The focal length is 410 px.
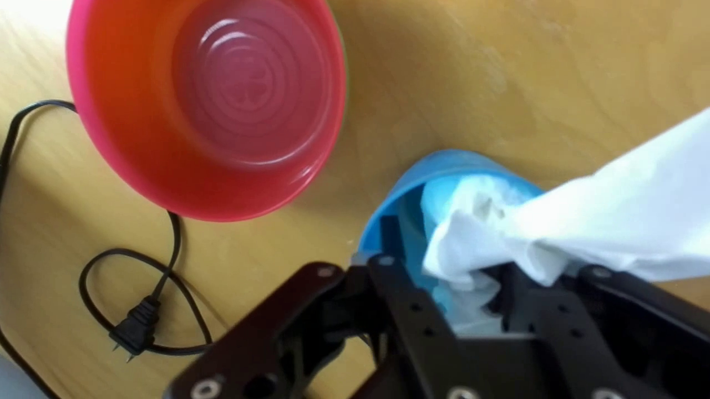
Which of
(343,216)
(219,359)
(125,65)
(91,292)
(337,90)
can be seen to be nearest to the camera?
(219,359)

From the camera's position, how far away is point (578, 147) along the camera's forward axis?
7.92 inches

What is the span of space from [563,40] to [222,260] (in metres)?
0.221

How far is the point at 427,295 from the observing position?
0.334 ft

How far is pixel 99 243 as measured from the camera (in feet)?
0.863

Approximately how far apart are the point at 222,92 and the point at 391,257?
0.137 m

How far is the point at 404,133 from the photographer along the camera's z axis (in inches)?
8.34

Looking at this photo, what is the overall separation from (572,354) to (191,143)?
0.199m

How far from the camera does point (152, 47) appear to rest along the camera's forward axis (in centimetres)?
19.8

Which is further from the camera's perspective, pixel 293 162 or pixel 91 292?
pixel 91 292

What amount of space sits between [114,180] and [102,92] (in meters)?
0.083

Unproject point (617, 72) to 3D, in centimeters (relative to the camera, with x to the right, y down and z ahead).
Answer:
(12.0, -6.0, 18.8)

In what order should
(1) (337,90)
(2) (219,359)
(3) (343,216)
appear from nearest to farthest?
1. (2) (219,359)
2. (1) (337,90)
3. (3) (343,216)

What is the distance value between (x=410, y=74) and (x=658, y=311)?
144mm

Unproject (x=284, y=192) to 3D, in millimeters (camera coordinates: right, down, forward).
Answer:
(-33, -4, 183)

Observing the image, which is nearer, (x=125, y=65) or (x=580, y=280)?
(x=580, y=280)

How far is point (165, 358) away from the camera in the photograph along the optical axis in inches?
11.23

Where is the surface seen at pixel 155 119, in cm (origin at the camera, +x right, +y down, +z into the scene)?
(-10.3, -4.1, 20.6)

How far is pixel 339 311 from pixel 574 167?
0.152 m

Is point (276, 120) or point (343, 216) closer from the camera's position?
point (276, 120)

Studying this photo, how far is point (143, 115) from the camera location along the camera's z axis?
0.200 metres

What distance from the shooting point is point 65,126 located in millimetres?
240

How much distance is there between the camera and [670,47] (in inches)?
7.17
